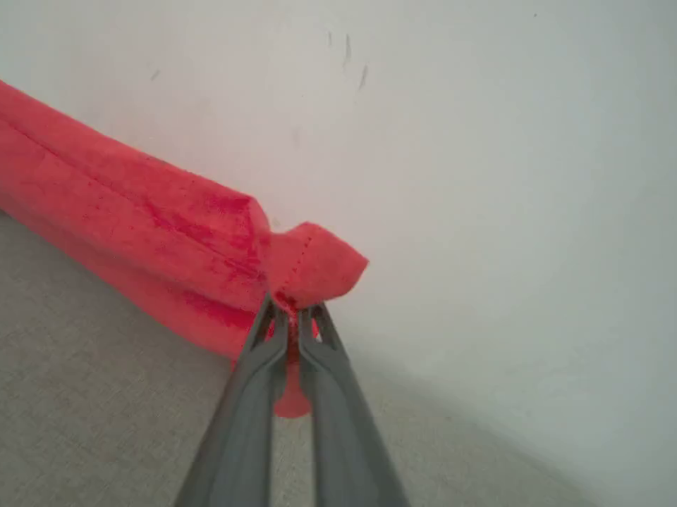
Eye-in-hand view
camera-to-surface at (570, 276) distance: 0.297 m
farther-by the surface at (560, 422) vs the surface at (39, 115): 0.249 m
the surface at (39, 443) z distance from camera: 0.163 m
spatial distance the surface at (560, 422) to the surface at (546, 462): 0.069 m
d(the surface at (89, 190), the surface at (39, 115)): 0.044 m
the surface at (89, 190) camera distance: 0.133 m
